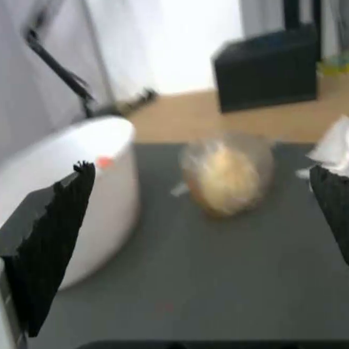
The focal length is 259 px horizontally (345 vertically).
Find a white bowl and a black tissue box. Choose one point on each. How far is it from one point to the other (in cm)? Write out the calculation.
White bowl: pixel (108, 209), depth ≈ 30.0 cm
Black tissue box: pixel (267, 69), depth ≈ 51.1 cm
Difference in the image plane ≈ 31.5 cm
Depth difference = 51.1 - 30.0 = 21.1 cm
Total distance = sqrt(difference in the image plane^2 + depth difference^2) = sqrt(31.5^2 + 21.1^2) = 37.9 cm
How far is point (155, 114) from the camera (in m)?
0.731
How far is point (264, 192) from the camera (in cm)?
30.8
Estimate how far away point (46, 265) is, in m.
0.080
